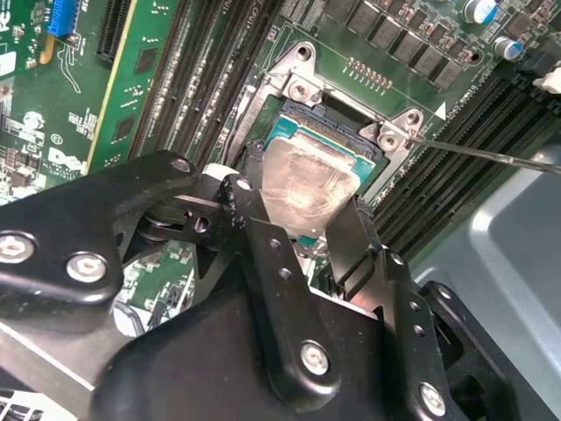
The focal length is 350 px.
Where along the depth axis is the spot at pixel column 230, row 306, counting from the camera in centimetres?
7.1
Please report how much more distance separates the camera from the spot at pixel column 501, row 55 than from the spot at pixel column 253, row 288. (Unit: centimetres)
5.8
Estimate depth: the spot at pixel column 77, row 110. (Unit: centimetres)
15.3
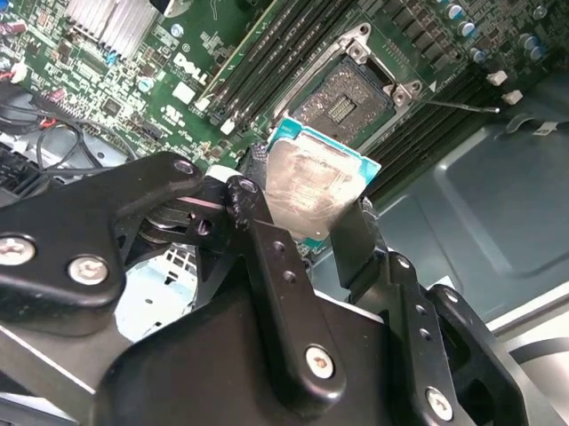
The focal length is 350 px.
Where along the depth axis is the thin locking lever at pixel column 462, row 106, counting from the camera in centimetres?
25.5
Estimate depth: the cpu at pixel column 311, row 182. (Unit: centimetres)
14.2
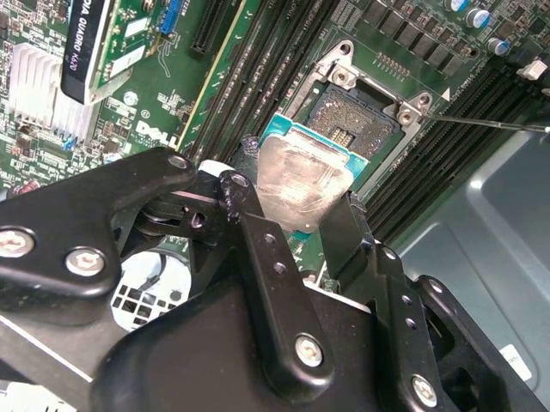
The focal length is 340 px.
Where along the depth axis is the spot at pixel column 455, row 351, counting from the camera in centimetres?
9.7
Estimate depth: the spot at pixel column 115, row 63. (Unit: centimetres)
12.9
